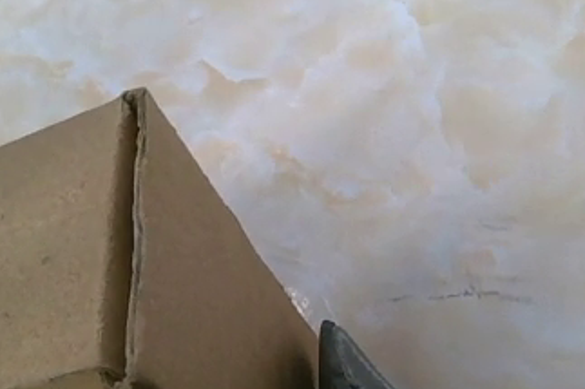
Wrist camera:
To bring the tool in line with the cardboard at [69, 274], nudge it left.
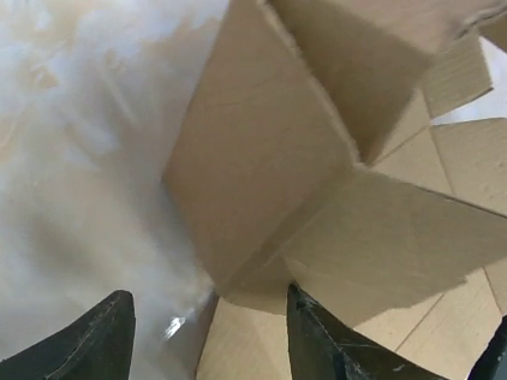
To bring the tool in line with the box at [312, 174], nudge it right.
